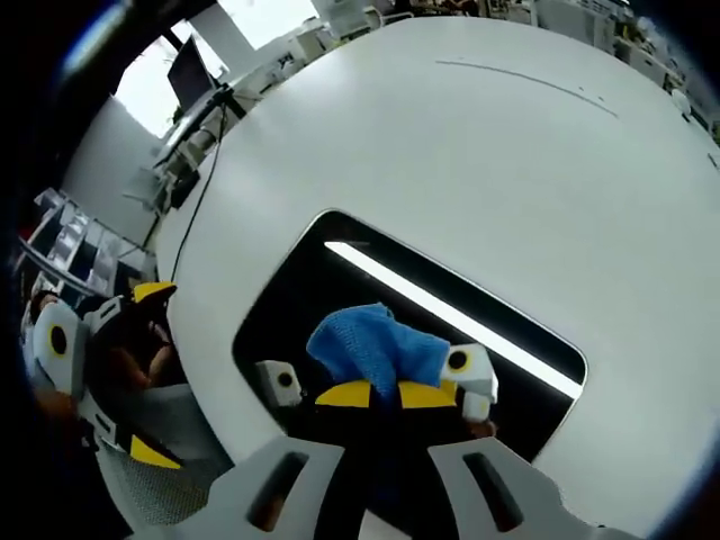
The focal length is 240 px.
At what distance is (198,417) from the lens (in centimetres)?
16.9

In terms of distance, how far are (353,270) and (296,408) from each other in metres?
0.107

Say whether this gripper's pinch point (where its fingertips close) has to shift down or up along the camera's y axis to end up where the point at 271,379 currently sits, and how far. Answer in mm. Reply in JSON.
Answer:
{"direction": "down", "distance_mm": 23}

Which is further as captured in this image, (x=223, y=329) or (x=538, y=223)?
(x=223, y=329)

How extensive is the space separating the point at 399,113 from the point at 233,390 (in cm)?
33.4

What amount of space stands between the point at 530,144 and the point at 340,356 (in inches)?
9.01

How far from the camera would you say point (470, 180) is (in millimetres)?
164

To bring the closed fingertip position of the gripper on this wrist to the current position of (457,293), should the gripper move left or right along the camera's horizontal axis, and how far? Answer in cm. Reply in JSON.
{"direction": "right", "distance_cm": 3.8}

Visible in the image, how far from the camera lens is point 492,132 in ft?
0.575

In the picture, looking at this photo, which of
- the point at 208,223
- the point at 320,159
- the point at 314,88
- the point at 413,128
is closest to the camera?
the point at 413,128

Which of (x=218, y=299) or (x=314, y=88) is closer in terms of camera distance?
(x=218, y=299)

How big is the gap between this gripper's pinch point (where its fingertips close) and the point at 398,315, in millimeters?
34

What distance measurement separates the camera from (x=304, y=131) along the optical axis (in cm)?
27.8

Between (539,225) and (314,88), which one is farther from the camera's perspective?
(314,88)

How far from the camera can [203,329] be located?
20.9cm

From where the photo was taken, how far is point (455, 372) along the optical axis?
0.110 m

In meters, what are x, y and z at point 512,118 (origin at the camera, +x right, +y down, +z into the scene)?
(0.141, -0.161, 0.174)

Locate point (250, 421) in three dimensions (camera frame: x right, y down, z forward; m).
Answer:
(-0.105, 0.123, 0.152)

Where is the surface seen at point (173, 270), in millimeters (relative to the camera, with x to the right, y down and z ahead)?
(-308, -7, 266)

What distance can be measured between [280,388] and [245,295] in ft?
0.318

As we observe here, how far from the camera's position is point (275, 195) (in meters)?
0.238

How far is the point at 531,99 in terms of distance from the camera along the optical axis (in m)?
0.177

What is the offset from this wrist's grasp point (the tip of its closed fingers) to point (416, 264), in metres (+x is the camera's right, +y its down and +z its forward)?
(0.015, -0.062, 0.022)

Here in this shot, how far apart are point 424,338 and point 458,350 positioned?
21 millimetres

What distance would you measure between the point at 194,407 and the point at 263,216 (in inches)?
9.23

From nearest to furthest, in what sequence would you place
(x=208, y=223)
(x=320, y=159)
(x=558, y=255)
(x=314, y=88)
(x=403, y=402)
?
(x=403, y=402) < (x=558, y=255) < (x=320, y=159) < (x=208, y=223) < (x=314, y=88)

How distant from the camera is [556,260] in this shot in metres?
0.123
